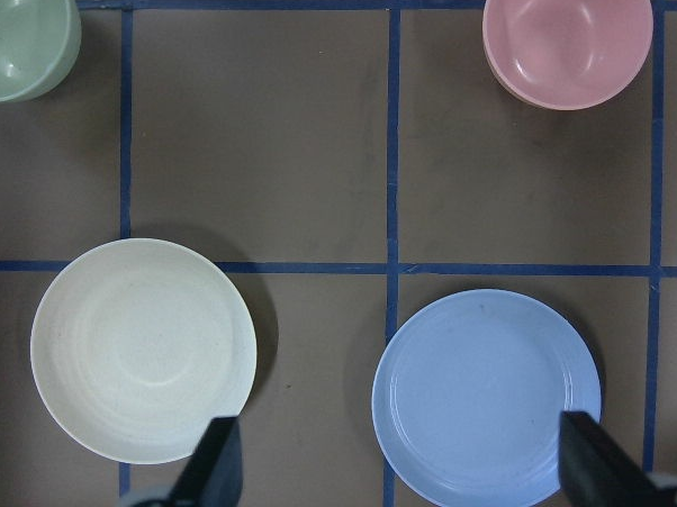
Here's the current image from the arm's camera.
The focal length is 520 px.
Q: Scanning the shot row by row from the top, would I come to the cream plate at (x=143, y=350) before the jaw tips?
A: Yes.
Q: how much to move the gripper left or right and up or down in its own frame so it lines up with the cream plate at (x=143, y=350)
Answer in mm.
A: The gripper should go 211 mm left and 77 mm down.
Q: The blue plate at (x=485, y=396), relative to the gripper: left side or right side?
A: For the blue plate at (x=485, y=396), it's right.
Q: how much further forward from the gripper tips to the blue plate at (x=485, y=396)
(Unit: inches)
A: About 12.2 in along the axis.
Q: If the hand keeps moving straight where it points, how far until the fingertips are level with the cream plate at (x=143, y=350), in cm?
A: 30.8 cm ahead.
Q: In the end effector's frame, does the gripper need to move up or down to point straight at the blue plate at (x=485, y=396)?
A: In the gripper's own frame, pointing straight at the blue plate at (x=485, y=396) requires the gripper to move down.
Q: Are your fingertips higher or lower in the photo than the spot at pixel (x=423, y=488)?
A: The fingertips are higher in the photo.
